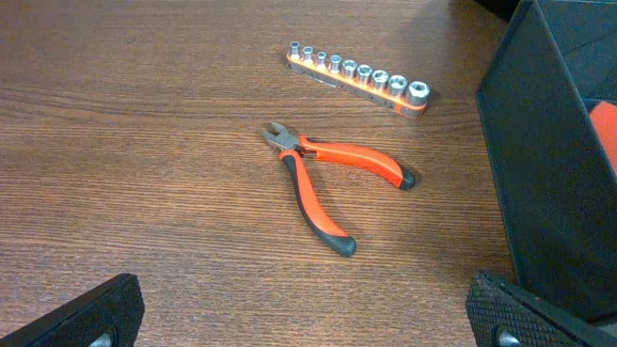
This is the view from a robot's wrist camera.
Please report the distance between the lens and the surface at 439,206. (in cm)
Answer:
roughly 22.2 cm
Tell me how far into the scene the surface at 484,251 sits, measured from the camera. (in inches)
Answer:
roughly 8.1 in
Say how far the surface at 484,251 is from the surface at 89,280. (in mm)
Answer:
roughly 233 mm
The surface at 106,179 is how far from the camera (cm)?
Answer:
roughly 23.7 cm
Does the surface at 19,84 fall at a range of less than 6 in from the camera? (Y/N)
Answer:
N
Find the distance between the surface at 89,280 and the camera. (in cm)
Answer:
roughly 20.0 cm
